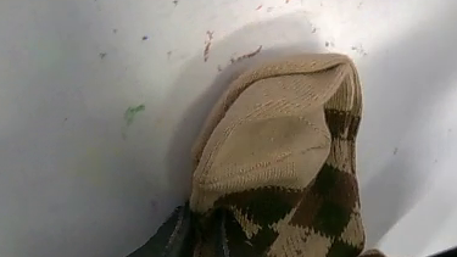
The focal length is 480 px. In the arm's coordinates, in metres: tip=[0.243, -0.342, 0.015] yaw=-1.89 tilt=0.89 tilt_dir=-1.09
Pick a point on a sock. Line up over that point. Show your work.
Sock: at (286, 139)
Where the gripper would land: (202, 216)
Gap right in the picture ≈ 0.023 m
Gap up in the picture ≈ 0.024 m
Picture right, in the arm's axes = (cos(yaw), sin(yaw)) = (cos(-1.89), sin(-1.89)) = (-0.314, -0.949)
Picture up, in the arm's axes = (-sin(yaw), cos(yaw)) = (0.949, -0.314)
Move = gap right × picture right + gap up × picture up = 0.023 × (-0.314, -0.949) + 0.024 × (0.949, -0.314) = (0.016, -0.029) m
Goal = tip + move = (0.243, -0.342) + (0.016, -0.029) = (0.259, -0.371) m
Length of the move = √(0.016² + (-0.029)²) = 0.033 m
Lined up already (within 0.02 m)? 0.033 ≥ 0.02, so no
